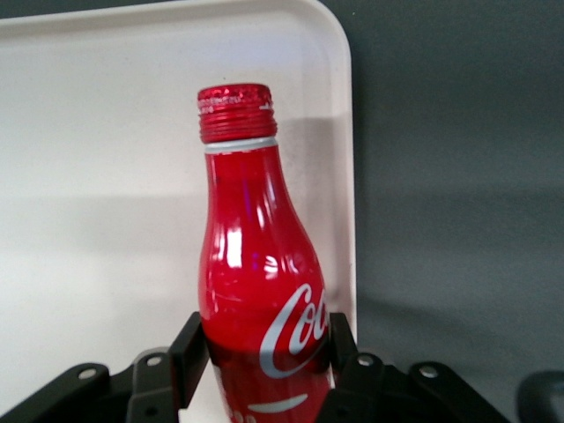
Q: What's the z-distance of the tray at <105, 177> from the camera?
Options: 20.2 cm | 30.0 cm
A: 20.2 cm
Q: Distance from camera to the surface at <186, 98> minus distance to the bottle at <256, 282>: what is it?
Options: 2.1 cm | 7.4 cm | 3.9 cm | 14.1 cm
A: 7.4 cm
Q: What's the depth to the surface at <500, 406>?
Options: 18.8 cm | 31.4 cm
A: 18.8 cm
Q: camera to the surface at <344, 122> distance pls
Options: 18.1 cm | 1.7 cm | 3.8 cm | 8.3 cm
A: 18.1 cm
Q: The surface at <281, 54> or the surface at <202, 138>, farther from camera?
Options: the surface at <281, 54> | the surface at <202, 138>
A: the surface at <281, 54>
Q: Not the pixel distance, the real one: how far is the bottle at <256, 282> from the tray at <105, 177>?
Options: 6.9 cm | 13.7 cm
A: 13.7 cm
Q: Please compute the straight-line distance between the surface at <186, 98> and the surface at <254, 52>.
Options: 3.1 cm | 4.6 cm
A: 4.6 cm
Q: How far back from the lens is the surface at <71, 119>?
Options: 13.3 cm | 5.9 cm | 20.1 cm | 8.9 cm
A: 20.1 cm
